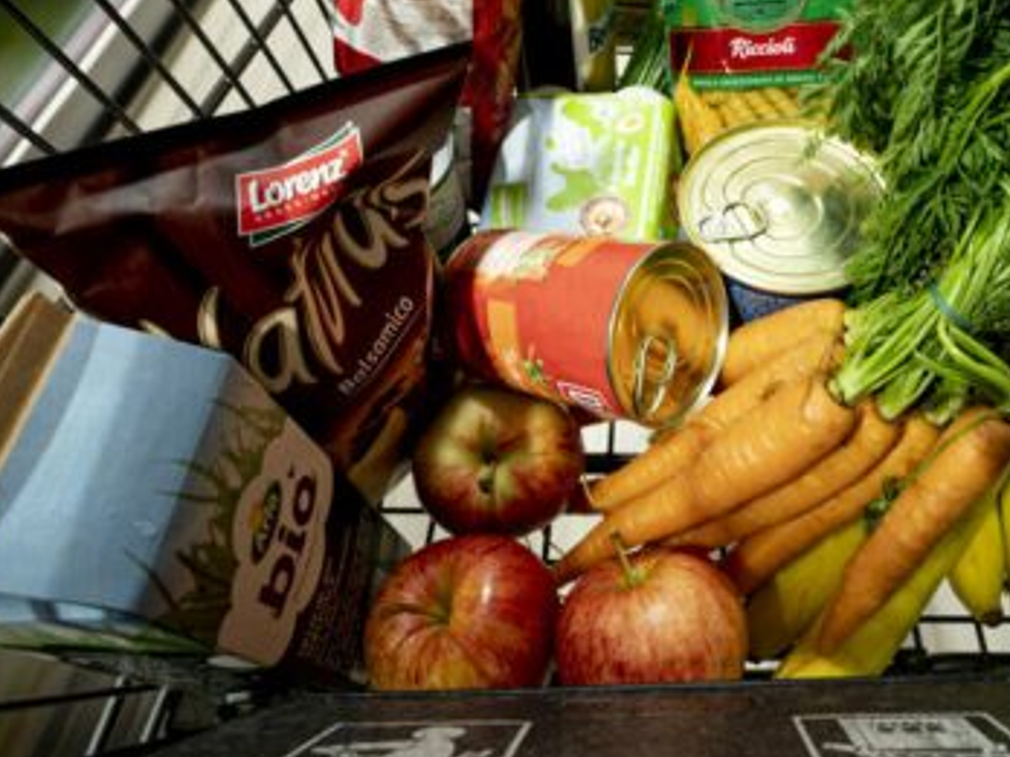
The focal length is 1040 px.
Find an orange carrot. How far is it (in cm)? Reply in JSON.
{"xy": [724, 471], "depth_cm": 46.0}
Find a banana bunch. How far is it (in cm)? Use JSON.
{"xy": [965, 564], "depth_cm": 46.8}
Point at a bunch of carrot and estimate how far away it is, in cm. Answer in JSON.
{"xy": [799, 474], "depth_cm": 45.9}
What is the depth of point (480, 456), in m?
0.475
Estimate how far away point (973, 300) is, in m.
0.412
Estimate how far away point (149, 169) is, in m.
0.335
